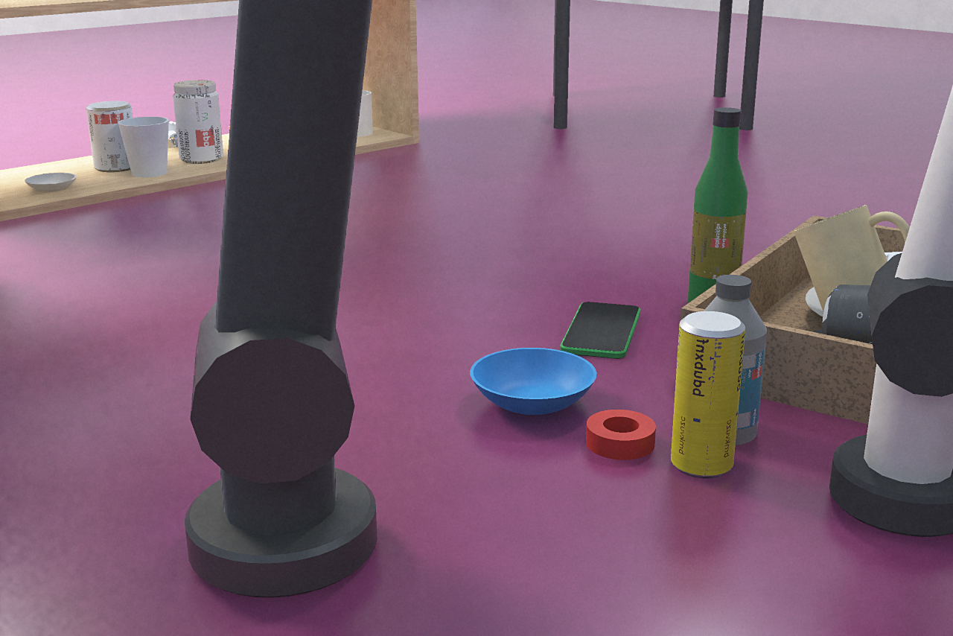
Is the bowl at x=533, y=379 farther from the camera than the can at x=707, y=393?
Yes.

What is the depth value of the bottle at x=718, y=208? [meters] Reply in plain English.
Depth: 1.263 m.

Of the two, the point at x=310, y=475 and the point at x=916, y=106, which one is farther back? Reply in plain English.
The point at x=916, y=106 sits farther back.

I wonder if the point at x=208, y=383 is further away from the camera than the point at x=403, y=237.
No.

Is the point at x=575, y=576 less than 1 m from the camera?
Yes.

I'd like to know the distance between the point at x=36, y=558 and the bowl at x=533, y=379. [meters] Reply in plain English.
~0.491 m

